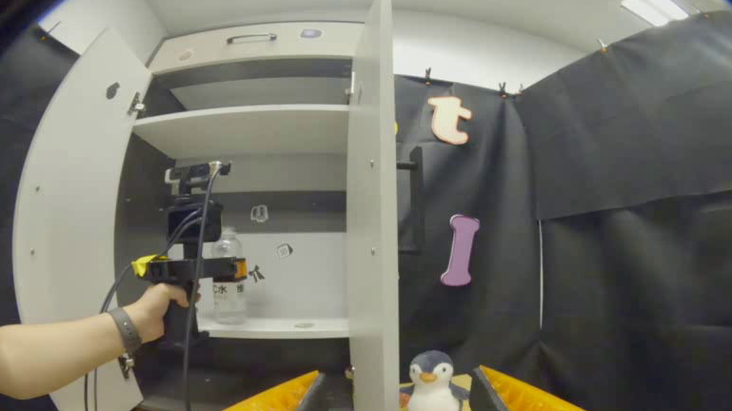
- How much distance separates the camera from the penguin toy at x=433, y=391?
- 22.8 inches.
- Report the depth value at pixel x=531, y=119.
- 46.6 inches.
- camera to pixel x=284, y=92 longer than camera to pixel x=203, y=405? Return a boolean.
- True
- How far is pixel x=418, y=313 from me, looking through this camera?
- 41.1 inches.
